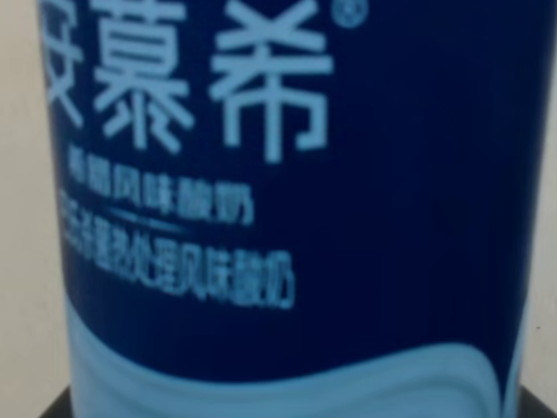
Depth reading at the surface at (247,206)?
2.5 inches
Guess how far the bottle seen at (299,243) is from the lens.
2.6 inches
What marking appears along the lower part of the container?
A light blue, wave-like band curves across the lower part of the container.
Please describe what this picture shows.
The picture shows a slightly blurry close-up of a dark blue container with light blue Chinese lettering that identifies it as flavoured yogurt, set against a pale background.
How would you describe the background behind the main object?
A plain, pale beige surface
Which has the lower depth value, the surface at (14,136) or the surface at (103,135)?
the surface at (103,135)
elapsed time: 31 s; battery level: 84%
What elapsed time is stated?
31 seconds
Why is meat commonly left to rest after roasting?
Resting allows the juices to redistribute, so that the meat remains moist when it is carved.
